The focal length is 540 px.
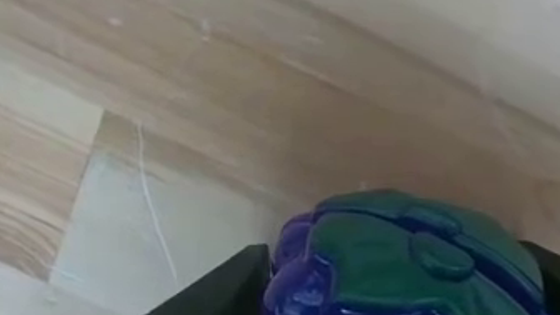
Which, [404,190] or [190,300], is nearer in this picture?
[190,300]

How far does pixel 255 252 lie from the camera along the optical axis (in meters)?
0.102

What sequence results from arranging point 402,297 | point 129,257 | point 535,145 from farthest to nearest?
1. point 129,257
2. point 535,145
3. point 402,297

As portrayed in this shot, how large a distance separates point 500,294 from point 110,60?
8.1 centimetres

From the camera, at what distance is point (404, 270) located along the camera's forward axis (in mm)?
71

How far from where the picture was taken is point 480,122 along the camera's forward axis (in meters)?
0.099

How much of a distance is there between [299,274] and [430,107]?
0.142 ft

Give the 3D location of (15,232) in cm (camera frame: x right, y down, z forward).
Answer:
(-5.6, 1.6, 12.3)

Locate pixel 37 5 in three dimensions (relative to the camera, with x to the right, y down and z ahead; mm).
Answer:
(-45, -28, 107)

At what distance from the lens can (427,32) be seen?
0.096m

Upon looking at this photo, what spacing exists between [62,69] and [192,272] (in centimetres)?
4.8

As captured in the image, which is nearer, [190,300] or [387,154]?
[190,300]

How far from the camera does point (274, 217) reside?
0.366 feet

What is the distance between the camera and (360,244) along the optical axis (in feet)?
0.247

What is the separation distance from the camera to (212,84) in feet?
0.347

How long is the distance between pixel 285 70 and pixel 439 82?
0.094ft

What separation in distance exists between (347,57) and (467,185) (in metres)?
0.034

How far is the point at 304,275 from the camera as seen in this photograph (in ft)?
0.246

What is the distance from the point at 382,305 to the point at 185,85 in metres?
0.059

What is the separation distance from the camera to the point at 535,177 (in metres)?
0.100

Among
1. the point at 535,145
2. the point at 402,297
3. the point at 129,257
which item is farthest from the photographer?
the point at 129,257

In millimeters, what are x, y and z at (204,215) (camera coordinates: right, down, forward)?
(-15, 12, 114)

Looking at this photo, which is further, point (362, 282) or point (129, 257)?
point (129, 257)
